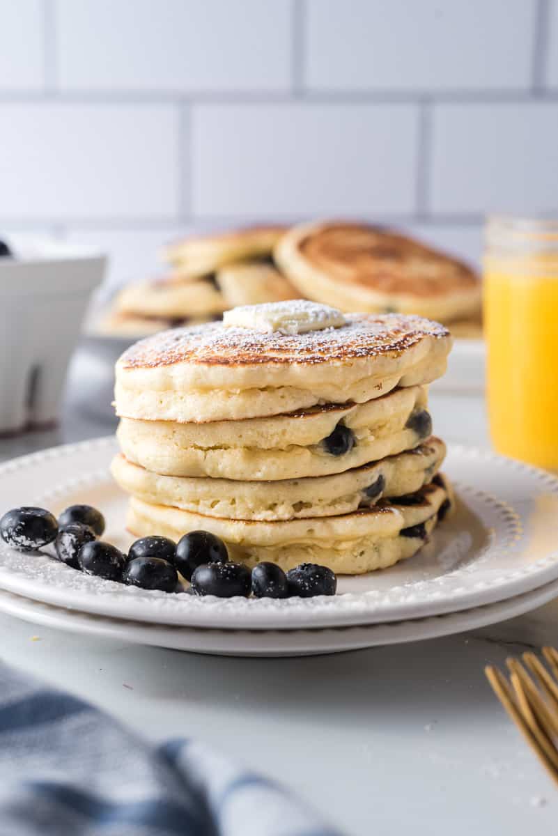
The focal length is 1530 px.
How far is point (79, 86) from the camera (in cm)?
119.2
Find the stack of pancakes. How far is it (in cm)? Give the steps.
Position in the image: (288, 435)
Opposite edges: (120, 426), (443, 443)
Span in the image = sqrt((443 - 120)^2 + (443 - 426)^2) = 323 px
Actual span ≈ 9.7 cm
Distance = focal length * actual span / span in the image = 1530 * 9.7 / 323 = 45.9 cm
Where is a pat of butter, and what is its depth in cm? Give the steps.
Position in the image: (285, 317)
Opposite edges: (223, 317), (344, 317)
Span in the image = 344 - 223 = 121 px
Actual span ≈ 3.8 cm
Distance = focal length * actual span / span in the image = 1530 * 3.8 / 121 = 48.0 cm
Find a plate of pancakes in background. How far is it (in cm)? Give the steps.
Position in the image: (313, 277)
Opposite edges: (129, 284), (479, 291)
Span in the image = sqrt((479 - 129)^2 + (291 - 284)^2) = 350 px
Actual span ≈ 19.8 cm
Distance = focal length * actual span / span in the image = 1530 * 19.8 / 350 = 86.6 cm
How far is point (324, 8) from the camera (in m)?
1.128
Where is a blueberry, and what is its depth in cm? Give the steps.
Position in the image: (221, 579)
Opposite edges: (192, 579), (251, 580)
Span in the image = sqrt((251 - 192)^2 + (580 - 579)^2) = 59 px
Actual span ≈ 1.6 cm
Distance = focal length * actual span / span in the image = 1530 * 1.6 / 59 = 41.5 cm
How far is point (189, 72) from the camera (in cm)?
117.0
